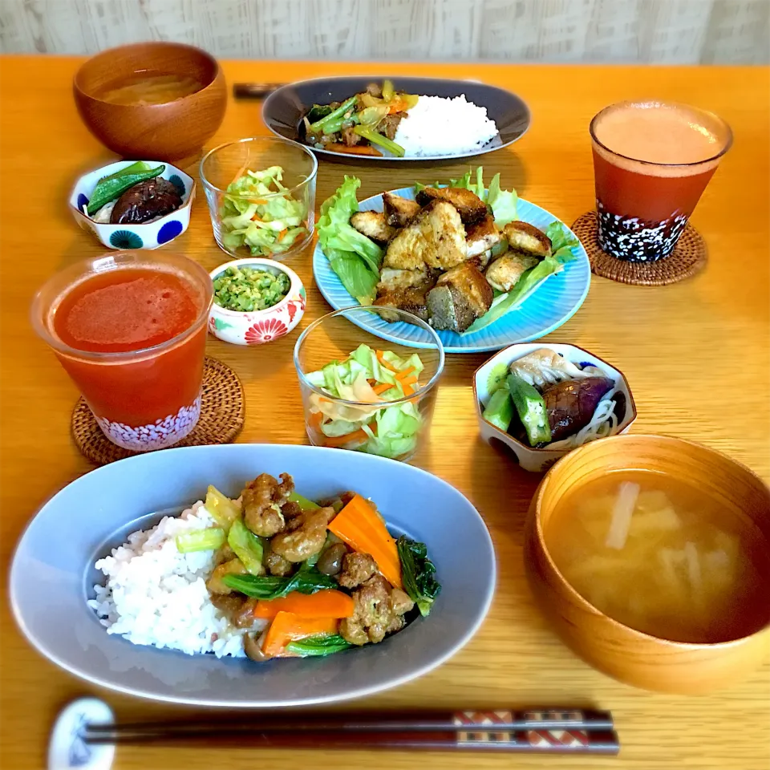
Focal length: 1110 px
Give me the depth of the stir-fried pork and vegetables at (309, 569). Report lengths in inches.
21.5
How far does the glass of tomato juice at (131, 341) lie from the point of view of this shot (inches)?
23.0
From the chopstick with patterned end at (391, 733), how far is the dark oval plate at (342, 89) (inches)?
23.4
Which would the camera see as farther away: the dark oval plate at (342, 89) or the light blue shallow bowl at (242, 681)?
dark oval plate
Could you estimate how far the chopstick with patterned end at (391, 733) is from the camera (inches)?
19.6
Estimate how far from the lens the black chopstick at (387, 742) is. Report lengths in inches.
19.5
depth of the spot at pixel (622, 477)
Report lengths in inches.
21.4
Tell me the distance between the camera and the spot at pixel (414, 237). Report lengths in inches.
28.4
